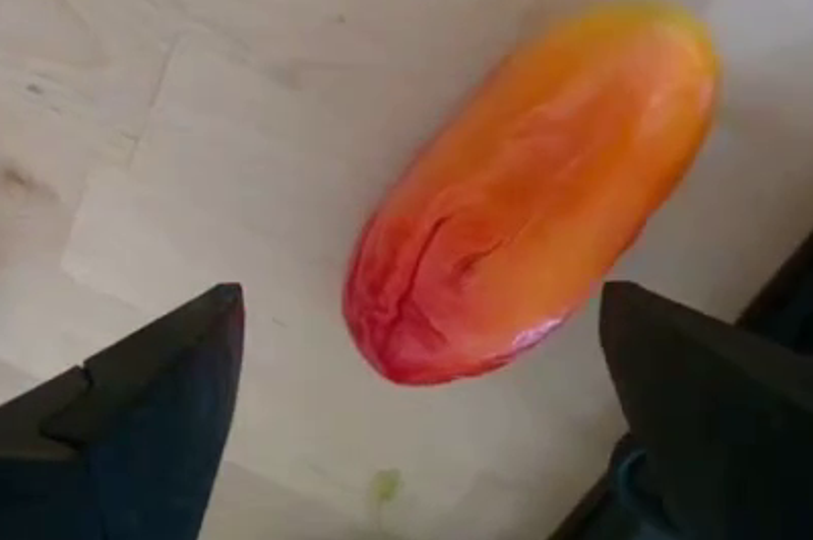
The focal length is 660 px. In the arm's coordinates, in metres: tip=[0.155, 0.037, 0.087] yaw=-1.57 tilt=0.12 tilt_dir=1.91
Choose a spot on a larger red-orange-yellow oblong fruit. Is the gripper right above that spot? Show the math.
Larger red-orange-yellow oblong fruit: pixel (519, 206)
Where the gripper would land: (424, 186)
Offset right in the image ~ 0.021 m
Offset up in the image ~ -0.001 m
Image right, in the arm's axes = (cos(yaw), sin(yaw)) = (cos(-1.57), sin(-1.57)) = (0.001, -1.000)
Image up, in the arm's axes = (-sin(yaw), cos(yaw)) = (1.000, 0.001)
Move = offset right * image right + offset up * image up = 0.021 * (0.001, -1.000) + (-0.001) * (1.000, 0.001) = (-0.001, -0.021) m
New position = tip + move = (0.155, 0.037) + (-0.001, -0.021) = (0.154, 0.016) m
Distance to move = sqrt((-0.001)**2 + (-0.021)**2) = 0.021 m
Lined up (within 0.02 m)? 0.021 >= 0.02, so no
